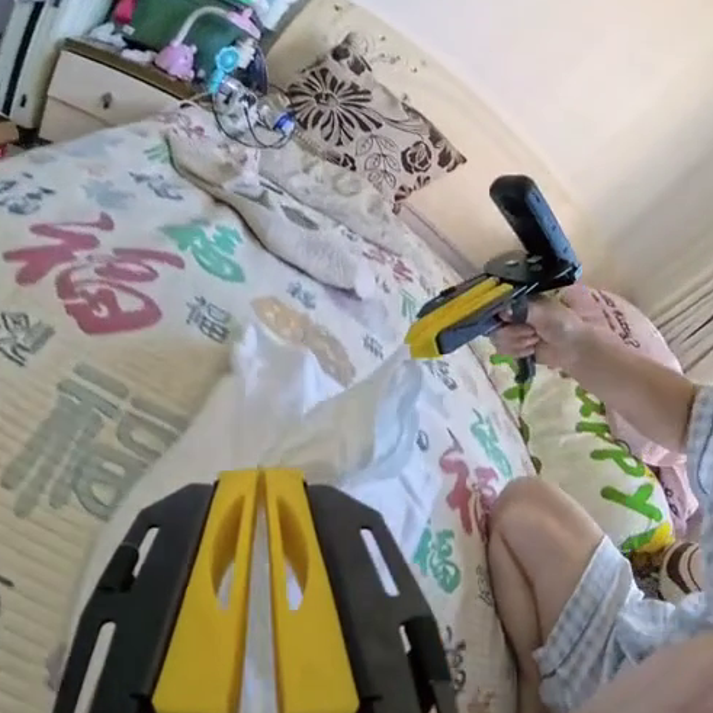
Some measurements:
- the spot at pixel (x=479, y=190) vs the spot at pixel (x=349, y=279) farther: spot at pixel (x=479, y=190)
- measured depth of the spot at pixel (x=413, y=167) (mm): 1808
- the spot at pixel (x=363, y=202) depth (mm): 1481
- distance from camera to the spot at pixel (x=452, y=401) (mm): 986
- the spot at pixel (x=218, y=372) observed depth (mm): 509
